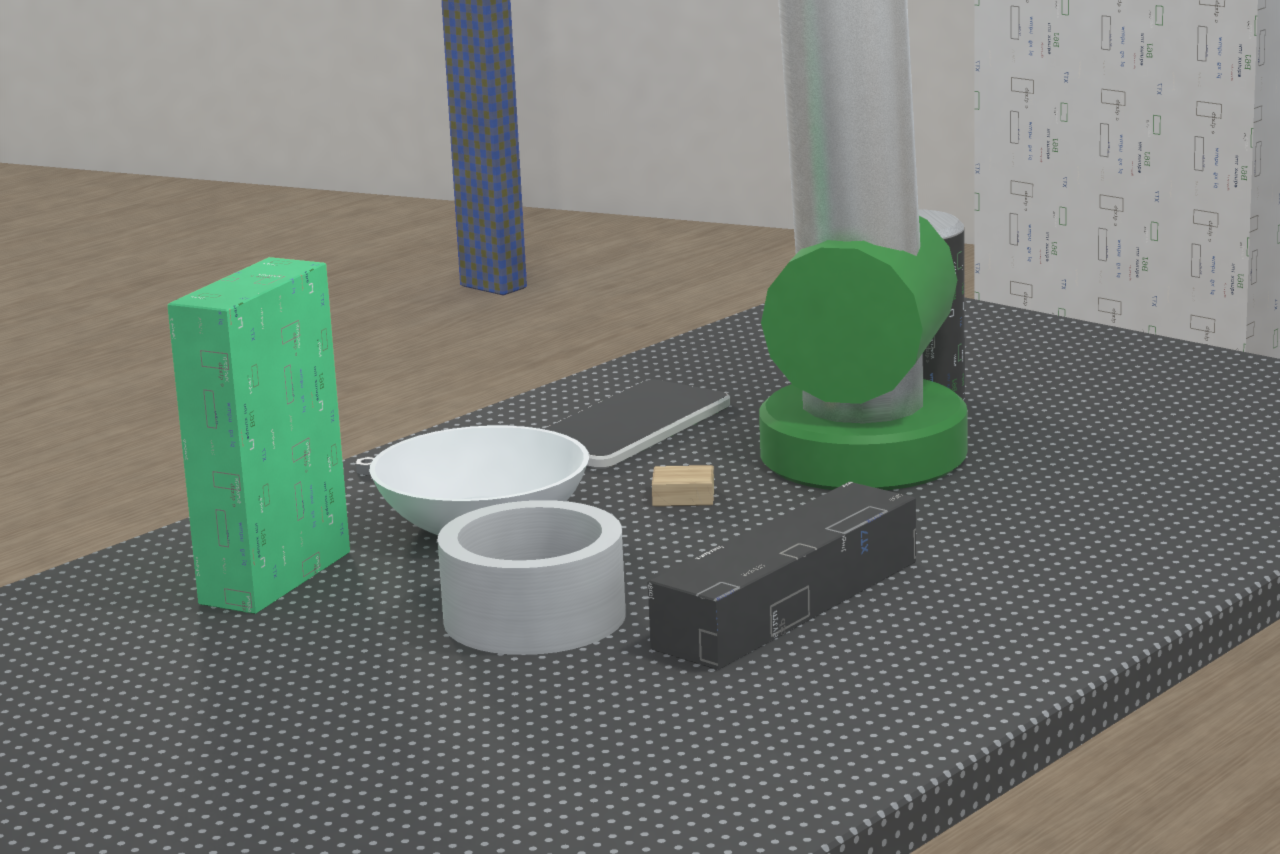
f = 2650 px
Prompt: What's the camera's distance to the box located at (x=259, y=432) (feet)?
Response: roughly 4.6 ft

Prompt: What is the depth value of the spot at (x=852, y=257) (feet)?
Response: roughly 5.0 ft

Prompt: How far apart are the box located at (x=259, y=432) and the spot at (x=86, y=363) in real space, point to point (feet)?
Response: roughly 10.5 ft

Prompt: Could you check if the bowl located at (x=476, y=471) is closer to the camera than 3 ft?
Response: no

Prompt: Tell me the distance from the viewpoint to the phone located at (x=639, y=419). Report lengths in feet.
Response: roughly 5.5 ft

